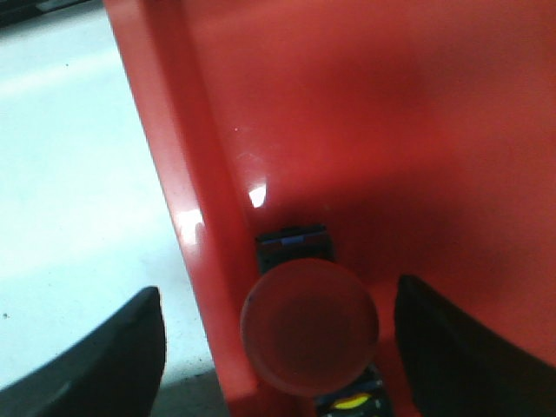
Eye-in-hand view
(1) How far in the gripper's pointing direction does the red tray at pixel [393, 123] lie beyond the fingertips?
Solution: About 0.088 m, forward only.
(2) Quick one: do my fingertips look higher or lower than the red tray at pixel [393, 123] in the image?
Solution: The fingertips are lower in the image.
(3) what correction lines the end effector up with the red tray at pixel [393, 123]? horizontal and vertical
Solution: 0.047 m to the right and 0.036 m up, roughly.
